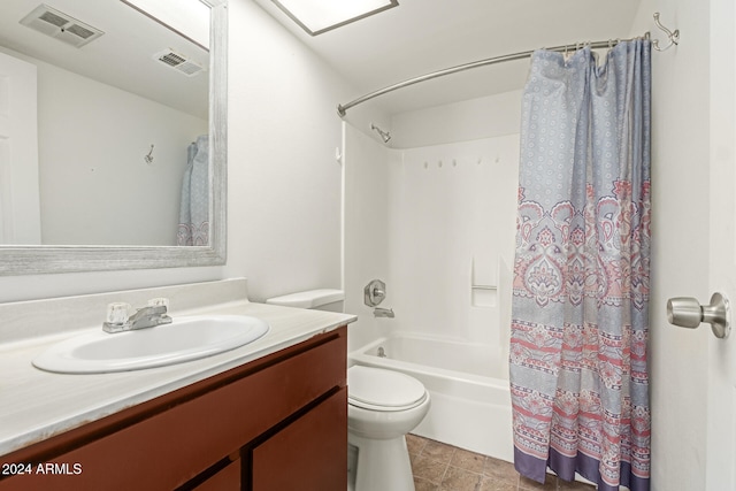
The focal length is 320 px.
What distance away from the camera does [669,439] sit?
1045 mm

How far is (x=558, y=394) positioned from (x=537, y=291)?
18.4 inches

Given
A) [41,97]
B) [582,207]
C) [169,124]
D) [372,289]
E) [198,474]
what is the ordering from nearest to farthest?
[198,474] < [41,97] < [169,124] < [582,207] < [372,289]

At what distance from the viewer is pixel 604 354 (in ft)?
4.14

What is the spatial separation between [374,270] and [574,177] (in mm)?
1462

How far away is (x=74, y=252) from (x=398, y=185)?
219cm

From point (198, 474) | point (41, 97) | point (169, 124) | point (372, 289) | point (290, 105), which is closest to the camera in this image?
point (198, 474)

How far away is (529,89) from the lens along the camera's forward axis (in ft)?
4.63

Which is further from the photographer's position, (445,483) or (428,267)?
(428,267)

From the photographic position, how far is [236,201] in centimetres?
138

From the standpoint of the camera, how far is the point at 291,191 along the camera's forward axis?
5.48 feet

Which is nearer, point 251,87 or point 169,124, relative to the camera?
point 169,124

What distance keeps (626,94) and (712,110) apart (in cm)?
99

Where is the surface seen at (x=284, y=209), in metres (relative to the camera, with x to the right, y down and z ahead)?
(-0.43, -0.18, 1.63)

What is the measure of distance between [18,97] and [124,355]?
0.73 metres

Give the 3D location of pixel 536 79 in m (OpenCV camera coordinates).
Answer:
(0.74, -0.73, 1.40)

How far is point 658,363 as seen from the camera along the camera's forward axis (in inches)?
46.3

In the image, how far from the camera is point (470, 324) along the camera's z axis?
7.93ft

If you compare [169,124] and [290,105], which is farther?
[290,105]

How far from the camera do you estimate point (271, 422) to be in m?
0.80

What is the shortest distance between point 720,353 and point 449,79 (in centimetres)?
215

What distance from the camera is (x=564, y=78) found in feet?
4.58

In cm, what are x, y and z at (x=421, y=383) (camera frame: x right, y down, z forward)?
(27, 70, 161)
